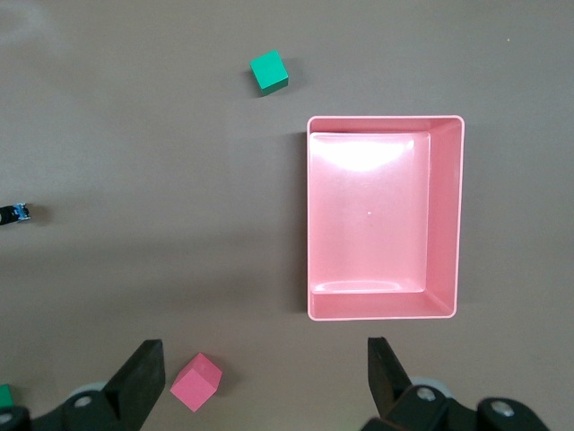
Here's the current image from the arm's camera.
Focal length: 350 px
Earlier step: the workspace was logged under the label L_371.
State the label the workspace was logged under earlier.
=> The workspace was logged under the label L_371.
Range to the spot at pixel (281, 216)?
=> About 64.2 cm
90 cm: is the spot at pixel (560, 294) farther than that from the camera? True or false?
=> False
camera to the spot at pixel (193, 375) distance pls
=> About 60.8 cm
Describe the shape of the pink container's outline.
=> It is a rectangle with rounded corners.
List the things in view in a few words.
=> Bin, cubes, gripper fingers, small dark-and-blue object
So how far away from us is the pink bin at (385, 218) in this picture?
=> About 64.3 cm
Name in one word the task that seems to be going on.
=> Sorting
